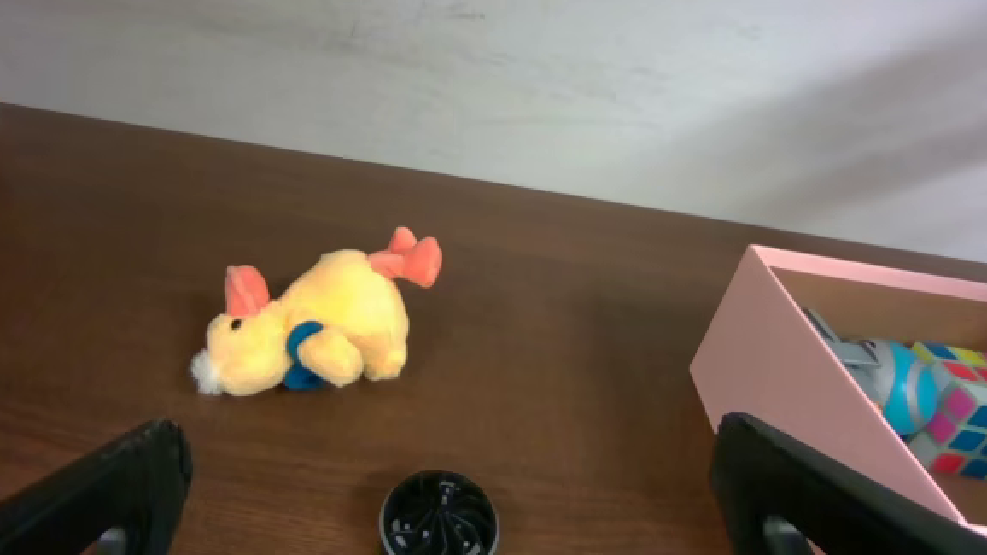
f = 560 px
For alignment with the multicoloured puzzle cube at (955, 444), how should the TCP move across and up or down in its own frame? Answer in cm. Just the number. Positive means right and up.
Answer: [+29.1, -17.1]
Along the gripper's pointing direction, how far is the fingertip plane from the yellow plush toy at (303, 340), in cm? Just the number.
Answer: 17.0
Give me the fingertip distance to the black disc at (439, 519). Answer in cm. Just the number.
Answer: 15.8
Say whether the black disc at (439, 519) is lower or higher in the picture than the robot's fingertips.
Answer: Lower
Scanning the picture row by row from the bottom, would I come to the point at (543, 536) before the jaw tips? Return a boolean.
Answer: True
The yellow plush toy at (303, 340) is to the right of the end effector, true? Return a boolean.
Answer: False
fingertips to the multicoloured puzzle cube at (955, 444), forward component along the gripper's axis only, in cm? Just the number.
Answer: 16.7
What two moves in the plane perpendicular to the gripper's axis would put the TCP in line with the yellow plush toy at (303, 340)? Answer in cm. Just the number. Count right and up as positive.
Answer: [-8.0, -10.0]
